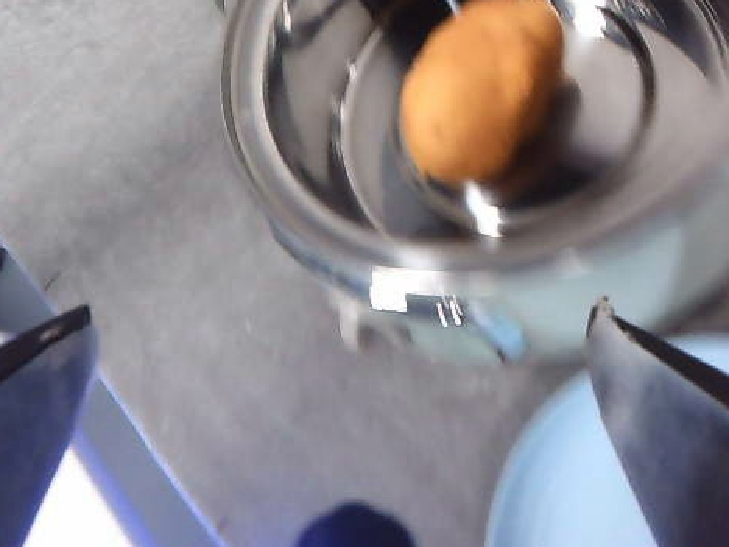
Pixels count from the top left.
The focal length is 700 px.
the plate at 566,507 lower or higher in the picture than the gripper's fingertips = Lower.
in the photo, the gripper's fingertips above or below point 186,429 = Above.
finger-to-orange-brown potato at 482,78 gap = 201 mm.
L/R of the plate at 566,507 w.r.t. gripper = Right.
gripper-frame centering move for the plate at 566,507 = Right: 100 mm and down: 175 mm.
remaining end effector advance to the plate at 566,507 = 128 mm.
